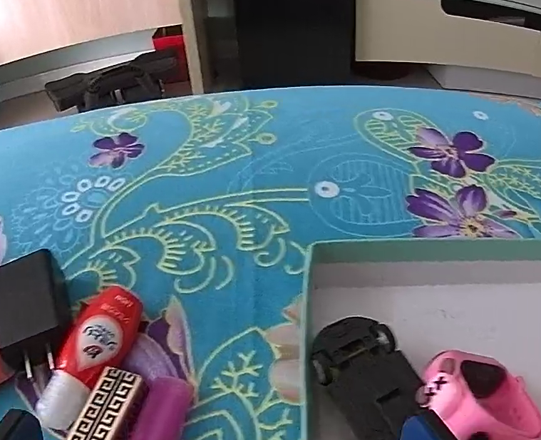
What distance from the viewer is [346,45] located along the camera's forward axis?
1180 mm

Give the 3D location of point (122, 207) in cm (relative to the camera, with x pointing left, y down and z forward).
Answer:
(9.3, -1.0, 26.7)

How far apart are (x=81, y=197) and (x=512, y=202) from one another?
291 millimetres

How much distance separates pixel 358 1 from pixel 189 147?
102.9 cm

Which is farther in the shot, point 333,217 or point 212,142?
point 212,142

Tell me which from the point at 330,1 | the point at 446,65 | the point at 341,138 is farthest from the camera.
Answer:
the point at 446,65

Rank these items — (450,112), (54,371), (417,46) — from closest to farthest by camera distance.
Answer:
1. (54,371)
2. (450,112)
3. (417,46)

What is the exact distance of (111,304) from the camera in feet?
0.64

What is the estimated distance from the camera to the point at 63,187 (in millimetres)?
286

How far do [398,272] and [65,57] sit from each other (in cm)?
160.8

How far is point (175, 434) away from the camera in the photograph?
161 millimetres

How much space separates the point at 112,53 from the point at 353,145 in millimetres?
1420

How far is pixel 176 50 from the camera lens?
50.68 inches

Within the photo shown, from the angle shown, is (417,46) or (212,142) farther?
(417,46)

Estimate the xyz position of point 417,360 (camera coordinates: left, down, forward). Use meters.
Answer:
(-0.068, 0.061, 0.184)

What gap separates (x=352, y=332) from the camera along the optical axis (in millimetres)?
171

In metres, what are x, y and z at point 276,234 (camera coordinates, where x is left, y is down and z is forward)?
(-0.004, 0.008, 0.249)

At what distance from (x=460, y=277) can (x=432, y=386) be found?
0.313 feet

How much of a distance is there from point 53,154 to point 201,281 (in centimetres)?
18.7

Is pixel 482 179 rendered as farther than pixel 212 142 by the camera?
No

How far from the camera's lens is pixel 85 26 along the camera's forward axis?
3.995ft

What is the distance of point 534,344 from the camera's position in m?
0.18

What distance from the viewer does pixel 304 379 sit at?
0.15m
